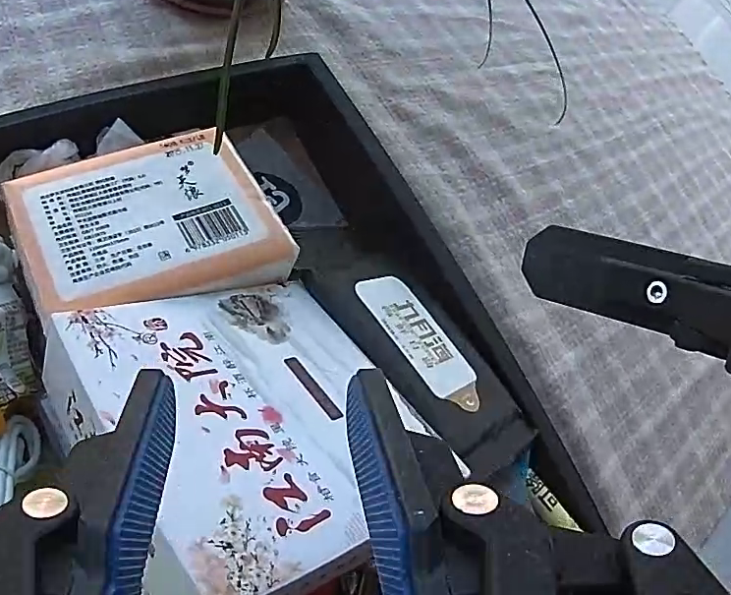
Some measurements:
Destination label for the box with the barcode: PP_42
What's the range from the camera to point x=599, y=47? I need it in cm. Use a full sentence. Seen from the camera, point x=599, y=47 lies at a depth of 62.0 cm.
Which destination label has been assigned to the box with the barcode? The box with the barcode has been assigned the label PP_42.
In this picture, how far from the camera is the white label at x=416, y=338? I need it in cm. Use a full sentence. In this image, the depth of the white label at x=416, y=338 is roughly 27.6 cm.
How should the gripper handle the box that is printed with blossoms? It should grip the box gently by its opposite sides to avoid crushing it.
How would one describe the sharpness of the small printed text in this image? Soft and difficult to read
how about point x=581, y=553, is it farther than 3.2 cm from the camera Yes.
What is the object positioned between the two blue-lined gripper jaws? A white box with red characters
